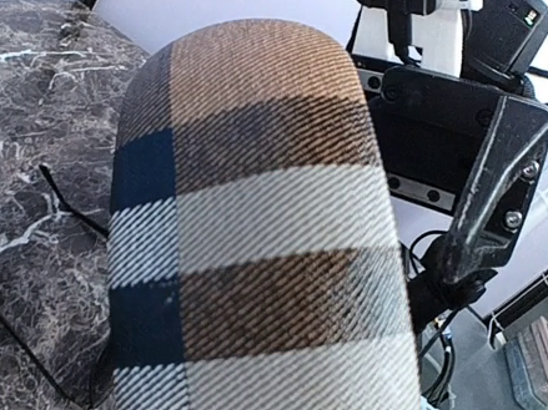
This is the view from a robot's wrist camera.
Input: What is the distance between point <259, 146> and point <331, 197>, measured point to point in millimeters?
Output: 16 millimetres
Input: Tell me which of point <331, 197> and point <514, 231> sits nearer to the lens.
Output: point <331, 197>
Input: How far back from the lens is point <245, 127> in millimeters?
Output: 82 millimetres
Input: dist point <202, 360> to point <420, 241> in millimeters?
Output: 721 millimetres
Input: What's the camera's distance to point <202, 360> in millimeters?
Output: 67 millimetres
Input: From where this photo was taken, how far away is point <15, 248> in millimeters?
Output: 277 millimetres
Input: I need the actual distance from point <245, 127> to point <15, 248>, not the on-screen one. (Unit: millimeters)
Output: 273 millimetres
